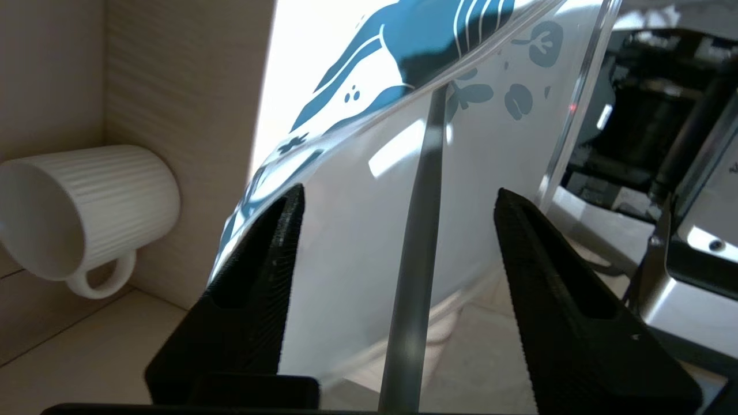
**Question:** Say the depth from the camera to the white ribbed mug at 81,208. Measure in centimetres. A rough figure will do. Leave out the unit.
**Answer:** 25

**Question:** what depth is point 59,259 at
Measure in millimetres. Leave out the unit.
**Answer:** 284

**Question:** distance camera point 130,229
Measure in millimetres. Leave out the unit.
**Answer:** 287

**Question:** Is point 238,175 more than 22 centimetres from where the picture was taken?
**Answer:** yes

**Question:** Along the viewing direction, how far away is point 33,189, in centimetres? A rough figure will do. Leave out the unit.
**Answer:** 27

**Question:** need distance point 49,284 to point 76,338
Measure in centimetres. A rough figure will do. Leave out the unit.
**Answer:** 5

